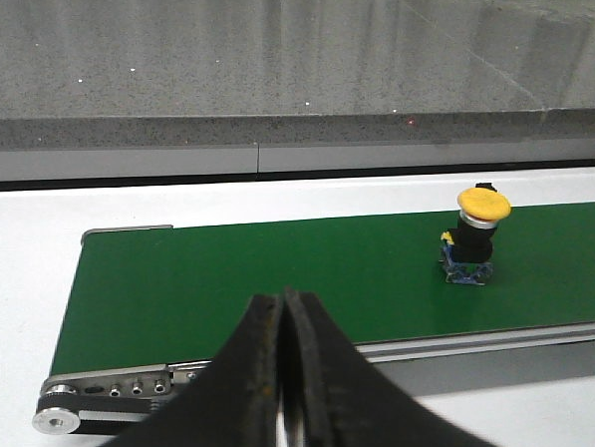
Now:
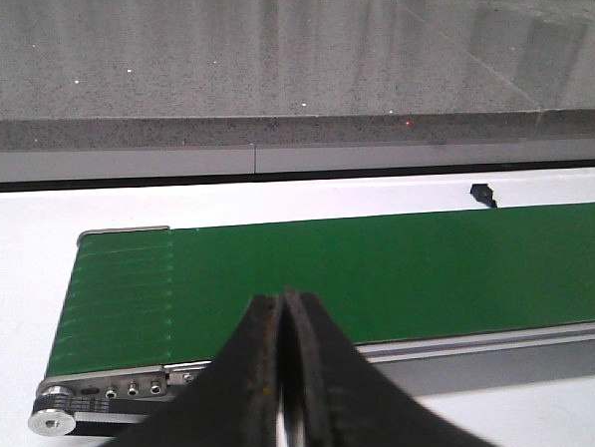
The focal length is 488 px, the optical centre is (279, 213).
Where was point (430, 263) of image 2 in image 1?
[433, 263]
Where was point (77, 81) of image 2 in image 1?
[80, 80]
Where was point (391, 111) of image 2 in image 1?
[394, 110]
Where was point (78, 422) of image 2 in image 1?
[82, 421]
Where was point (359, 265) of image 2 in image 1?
[362, 265]
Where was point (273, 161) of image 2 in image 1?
[276, 160]
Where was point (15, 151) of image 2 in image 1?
[18, 149]
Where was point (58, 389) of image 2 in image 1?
[62, 388]
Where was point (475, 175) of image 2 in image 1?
[479, 174]
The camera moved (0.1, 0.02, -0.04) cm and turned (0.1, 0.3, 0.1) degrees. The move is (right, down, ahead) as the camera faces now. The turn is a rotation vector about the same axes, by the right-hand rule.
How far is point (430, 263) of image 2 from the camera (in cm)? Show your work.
In image 1: (433, 263)
Lens distortion: small
Without the rotation = (433, 263) rotated by (-0.1, -0.3, -0.1) degrees = (430, 264)
Disparity in y = 264 − 263 = 1 px, too small to triangulate
Estimated depth ≈ 42.6 cm
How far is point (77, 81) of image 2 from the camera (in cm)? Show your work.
In image 1: (80, 80)
Lens distortion: small
Without the rotation = (80, 80) rotated by (-0.1, -0.3, -0.1) degrees = (77, 81)
Disparity in x = 77 − 77 = 0 px, too small to triangulate
Estimated depth ≈ 65.0 cm
